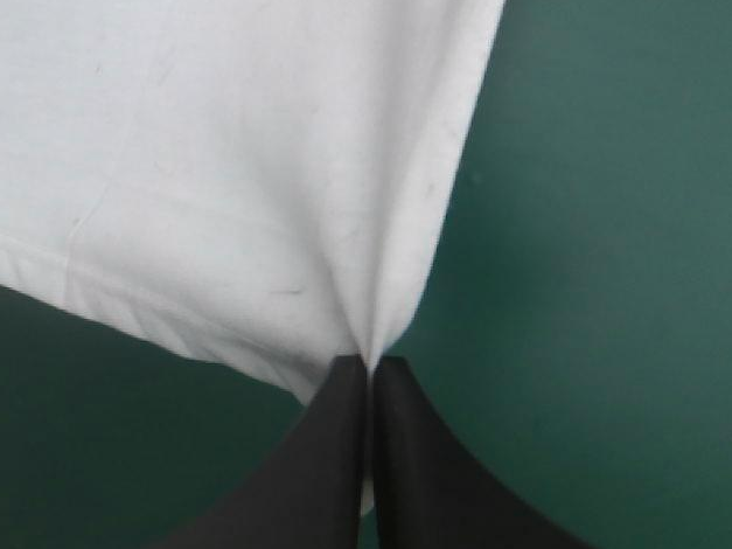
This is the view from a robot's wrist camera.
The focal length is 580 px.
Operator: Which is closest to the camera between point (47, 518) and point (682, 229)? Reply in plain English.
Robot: Point (682, 229) is closer.
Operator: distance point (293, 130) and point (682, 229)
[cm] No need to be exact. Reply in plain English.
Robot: roughly 15 cm
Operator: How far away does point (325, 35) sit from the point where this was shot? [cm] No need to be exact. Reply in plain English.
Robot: The depth is 21 cm.
